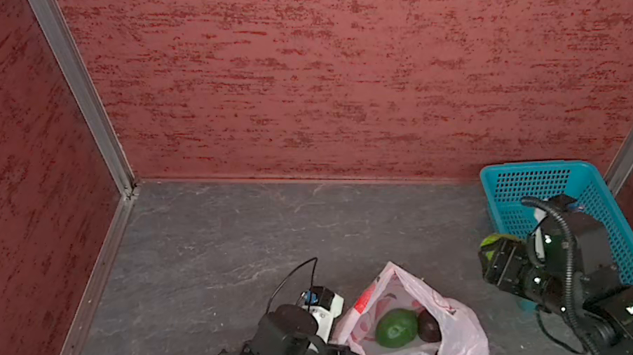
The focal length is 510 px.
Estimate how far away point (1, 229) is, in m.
0.814
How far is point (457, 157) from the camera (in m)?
1.214
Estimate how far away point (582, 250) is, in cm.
53.9
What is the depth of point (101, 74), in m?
1.045
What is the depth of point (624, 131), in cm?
116.6
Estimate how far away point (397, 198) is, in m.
1.223
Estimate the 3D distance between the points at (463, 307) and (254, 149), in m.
0.643
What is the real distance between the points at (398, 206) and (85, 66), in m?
0.730
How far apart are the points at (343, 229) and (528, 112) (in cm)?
48.3
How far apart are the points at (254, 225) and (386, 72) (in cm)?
44.8
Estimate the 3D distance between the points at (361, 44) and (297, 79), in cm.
15.3
